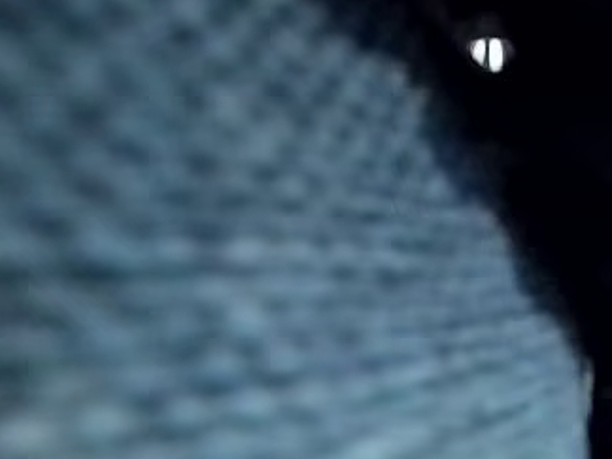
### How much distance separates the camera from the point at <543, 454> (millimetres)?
About 55 millimetres.

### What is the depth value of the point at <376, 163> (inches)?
About 2.0 inches.

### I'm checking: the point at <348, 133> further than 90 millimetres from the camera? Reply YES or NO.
NO.

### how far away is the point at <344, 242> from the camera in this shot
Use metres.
About 0.047 metres.

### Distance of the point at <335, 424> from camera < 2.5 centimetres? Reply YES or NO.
NO.

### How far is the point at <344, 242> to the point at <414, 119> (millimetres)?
About 14 millimetres.

